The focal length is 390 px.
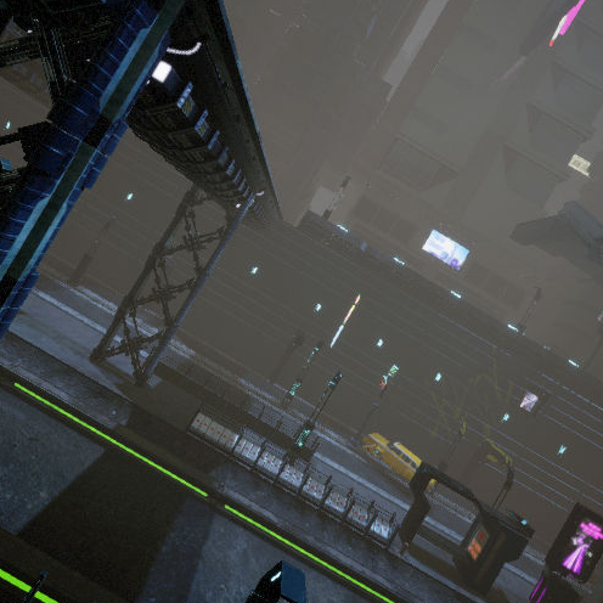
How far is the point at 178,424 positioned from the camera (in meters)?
18.7

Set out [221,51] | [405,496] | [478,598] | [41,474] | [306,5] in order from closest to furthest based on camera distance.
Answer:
[221,51] → [41,474] → [478,598] → [405,496] → [306,5]

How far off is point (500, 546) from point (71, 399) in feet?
68.7

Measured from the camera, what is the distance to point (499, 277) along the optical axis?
47.9 metres

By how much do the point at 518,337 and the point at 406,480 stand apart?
15.6 meters

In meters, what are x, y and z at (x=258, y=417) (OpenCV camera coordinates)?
(-2.44, 6.48, 22.74)

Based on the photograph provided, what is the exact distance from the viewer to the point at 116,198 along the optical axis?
3201 centimetres

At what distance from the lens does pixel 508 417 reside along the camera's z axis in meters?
33.6

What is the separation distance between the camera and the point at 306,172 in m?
46.4

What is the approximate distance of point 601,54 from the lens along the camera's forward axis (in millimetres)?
46212

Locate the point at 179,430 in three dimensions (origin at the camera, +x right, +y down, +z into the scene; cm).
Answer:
(-558, 584, 1842)

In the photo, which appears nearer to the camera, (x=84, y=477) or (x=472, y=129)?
(x=84, y=477)

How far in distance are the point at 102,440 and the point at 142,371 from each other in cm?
569

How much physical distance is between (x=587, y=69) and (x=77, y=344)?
6183 cm

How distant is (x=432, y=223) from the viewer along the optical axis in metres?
47.2

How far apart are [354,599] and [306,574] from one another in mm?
2181

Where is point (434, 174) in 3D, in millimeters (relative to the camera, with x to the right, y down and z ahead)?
(16617, -15960, 47221)

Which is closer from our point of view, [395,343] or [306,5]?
[395,343]

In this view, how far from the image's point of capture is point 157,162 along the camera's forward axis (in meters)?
31.6

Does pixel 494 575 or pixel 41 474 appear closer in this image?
pixel 41 474

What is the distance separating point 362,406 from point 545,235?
21693 mm

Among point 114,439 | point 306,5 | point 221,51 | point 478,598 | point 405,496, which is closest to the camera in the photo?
point 221,51

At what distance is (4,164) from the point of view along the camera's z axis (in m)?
6.44
